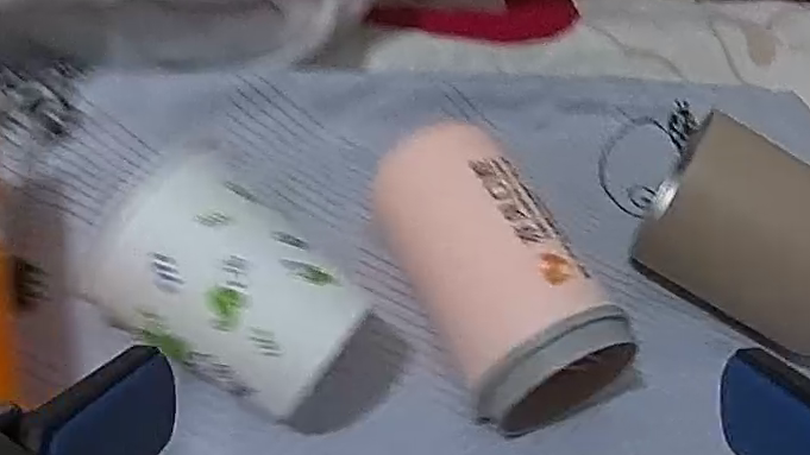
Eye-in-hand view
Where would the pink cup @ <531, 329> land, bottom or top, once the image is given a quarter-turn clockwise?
bottom
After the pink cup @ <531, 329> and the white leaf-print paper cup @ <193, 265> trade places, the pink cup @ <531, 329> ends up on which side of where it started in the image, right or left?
left
